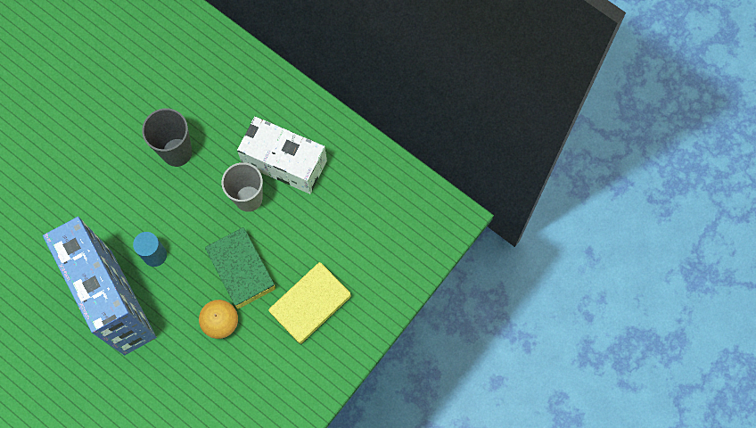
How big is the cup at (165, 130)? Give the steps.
True size: about 10.0 cm
Opposite edges: (149, 114), (191, 156)
Size in the image = sqrt((191 - 149)^2 + (156 - 114)^2) = 59 px
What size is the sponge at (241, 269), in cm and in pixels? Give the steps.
True size: about 11.4 cm
Opposite edges: (224, 237), (256, 298)
Size in the image = sqrt((256 - 224)^2 + (298 - 237)^2) = 69 px
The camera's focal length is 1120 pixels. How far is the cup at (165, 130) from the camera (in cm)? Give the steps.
Distance = focal length * true size / size in the image = 1120 * 10.0 / 59 = 189.8 cm
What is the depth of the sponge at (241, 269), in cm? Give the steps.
Distance = focal length * true size / size in the image = 1120 * 11.4 / 69 = 185.0 cm
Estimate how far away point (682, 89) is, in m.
2.79
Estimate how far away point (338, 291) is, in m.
1.80
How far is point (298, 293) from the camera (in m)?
1.80
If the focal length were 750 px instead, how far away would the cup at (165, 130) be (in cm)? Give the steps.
Distance = focal length * true size / size in the image = 750 * 10.0 / 59 = 127.1 cm
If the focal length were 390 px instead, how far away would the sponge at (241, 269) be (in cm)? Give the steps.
Distance = focal length * true size / size in the image = 390 * 11.4 / 69 = 64.4 cm
